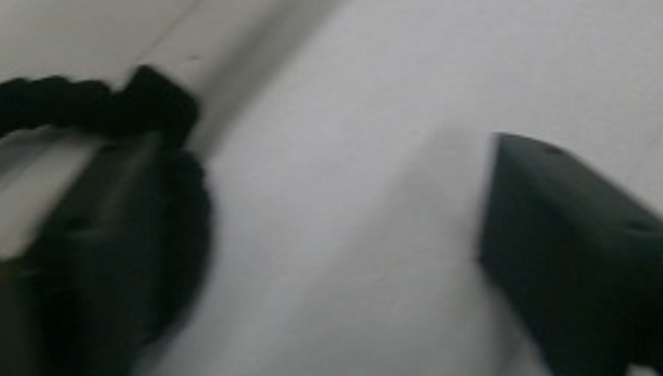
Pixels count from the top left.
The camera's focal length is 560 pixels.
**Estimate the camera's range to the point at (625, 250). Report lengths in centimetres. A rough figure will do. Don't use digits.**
Seven centimetres.

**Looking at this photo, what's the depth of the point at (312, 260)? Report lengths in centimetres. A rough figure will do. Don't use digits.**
Ten centimetres.

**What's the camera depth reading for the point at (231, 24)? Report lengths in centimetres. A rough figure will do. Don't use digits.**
Twelve centimetres.

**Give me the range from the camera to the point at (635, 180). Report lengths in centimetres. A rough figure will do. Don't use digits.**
Eleven centimetres.

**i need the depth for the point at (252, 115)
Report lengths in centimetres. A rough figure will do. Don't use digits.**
Eleven centimetres.

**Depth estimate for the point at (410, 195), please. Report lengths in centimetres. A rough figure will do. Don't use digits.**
Eleven centimetres.

